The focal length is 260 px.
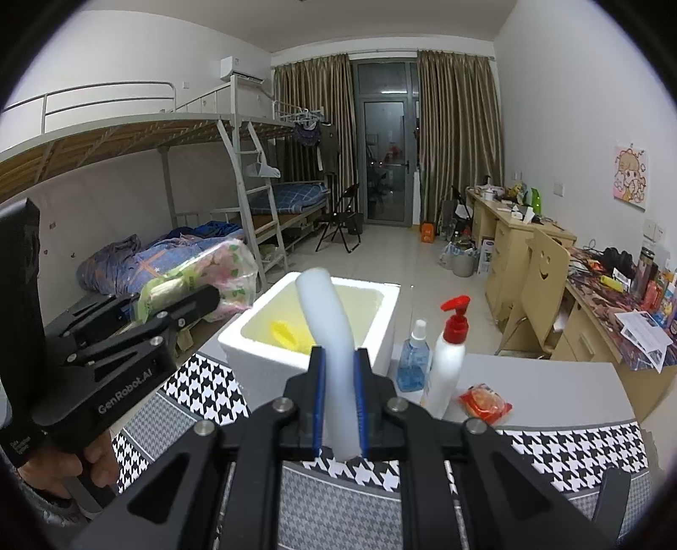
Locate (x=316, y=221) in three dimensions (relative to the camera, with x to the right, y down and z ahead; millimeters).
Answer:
(-302, -906, 3460)

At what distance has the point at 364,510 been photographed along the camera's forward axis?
0.218 m

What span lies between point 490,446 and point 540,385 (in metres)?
0.445

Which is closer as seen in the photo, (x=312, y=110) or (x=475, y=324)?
(x=475, y=324)

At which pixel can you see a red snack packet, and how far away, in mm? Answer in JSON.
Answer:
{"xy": [485, 402], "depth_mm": 313}

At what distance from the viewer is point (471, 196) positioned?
266.7 cm

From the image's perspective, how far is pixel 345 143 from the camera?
326.4 centimetres

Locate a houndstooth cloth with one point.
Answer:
(571, 449)

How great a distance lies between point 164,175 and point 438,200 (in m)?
3.318

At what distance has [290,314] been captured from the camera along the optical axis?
0.378m

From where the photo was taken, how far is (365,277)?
238.2 centimetres

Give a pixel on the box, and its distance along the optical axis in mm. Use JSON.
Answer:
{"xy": [381, 334], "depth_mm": 265}

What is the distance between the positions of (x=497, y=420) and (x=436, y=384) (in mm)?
154

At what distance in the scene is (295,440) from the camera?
6.7 cm

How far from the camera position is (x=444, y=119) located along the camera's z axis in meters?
2.705

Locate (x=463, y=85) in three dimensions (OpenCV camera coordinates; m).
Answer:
(1.657, -2.695, 2.354)

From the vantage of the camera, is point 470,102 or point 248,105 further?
point 248,105

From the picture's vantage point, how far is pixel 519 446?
251 mm

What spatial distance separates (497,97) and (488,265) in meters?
2.477

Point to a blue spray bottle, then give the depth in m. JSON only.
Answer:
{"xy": [413, 364], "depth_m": 0.356}

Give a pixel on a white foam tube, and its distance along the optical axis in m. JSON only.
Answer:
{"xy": [330, 339], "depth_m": 0.127}

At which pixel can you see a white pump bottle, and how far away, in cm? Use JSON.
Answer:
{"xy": [447, 364], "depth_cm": 26.0}

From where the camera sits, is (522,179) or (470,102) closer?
(522,179)
